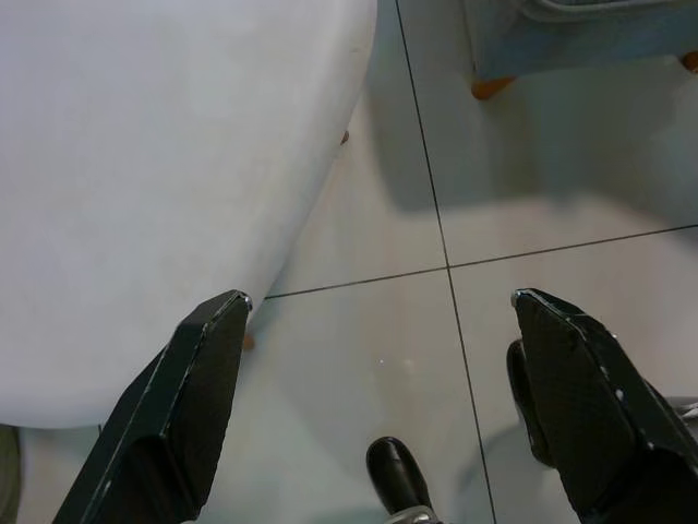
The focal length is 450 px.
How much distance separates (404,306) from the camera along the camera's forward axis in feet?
2.233

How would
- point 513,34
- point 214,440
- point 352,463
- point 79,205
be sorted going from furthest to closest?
point 352,463
point 513,34
point 79,205
point 214,440

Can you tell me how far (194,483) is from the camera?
0.254ft

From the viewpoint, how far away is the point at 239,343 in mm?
108

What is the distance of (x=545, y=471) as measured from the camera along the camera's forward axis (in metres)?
0.649

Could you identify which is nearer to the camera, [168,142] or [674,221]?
[168,142]

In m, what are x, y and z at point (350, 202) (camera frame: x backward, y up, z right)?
(-0.701, 0.091, -0.003)

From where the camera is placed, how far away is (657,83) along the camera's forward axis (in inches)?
32.71

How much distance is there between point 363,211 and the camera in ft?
2.294

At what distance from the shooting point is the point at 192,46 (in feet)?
0.917

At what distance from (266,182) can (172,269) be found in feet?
0.263

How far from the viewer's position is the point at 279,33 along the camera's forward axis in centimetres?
27.7

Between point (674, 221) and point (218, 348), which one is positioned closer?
point (218, 348)

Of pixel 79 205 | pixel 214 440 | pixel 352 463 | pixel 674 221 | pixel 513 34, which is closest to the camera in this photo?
pixel 214 440

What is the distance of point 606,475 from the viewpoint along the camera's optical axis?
0.239 ft

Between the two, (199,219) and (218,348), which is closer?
(218,348)

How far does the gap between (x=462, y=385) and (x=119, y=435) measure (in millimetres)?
649

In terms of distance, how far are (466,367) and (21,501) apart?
700 millimetres

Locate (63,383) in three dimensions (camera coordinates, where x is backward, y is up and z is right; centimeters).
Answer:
(-27.5, -7.6, -17.9)

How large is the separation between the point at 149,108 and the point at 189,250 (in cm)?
9.2

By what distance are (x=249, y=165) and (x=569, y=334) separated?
238mm

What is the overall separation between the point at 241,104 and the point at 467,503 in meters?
0.628

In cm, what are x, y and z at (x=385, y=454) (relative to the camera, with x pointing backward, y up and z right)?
(-63.5, -27.8, 4.8)
